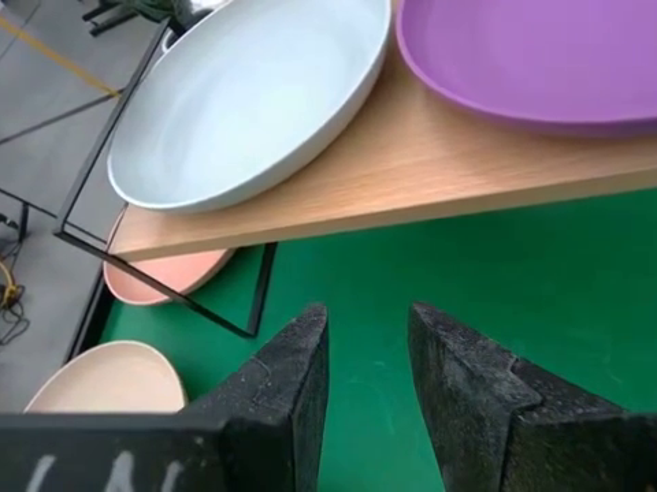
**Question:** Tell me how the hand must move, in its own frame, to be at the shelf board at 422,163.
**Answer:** The move that takes the tool tip to the shelf board at 422,163, in its own frame, is 32 millimetres right, 24 millimetres up and 107 millimetres forward.

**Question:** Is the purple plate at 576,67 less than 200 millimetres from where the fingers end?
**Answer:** Yes

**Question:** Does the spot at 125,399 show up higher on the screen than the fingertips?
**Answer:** No.

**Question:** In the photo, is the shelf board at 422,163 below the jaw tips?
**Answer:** No.

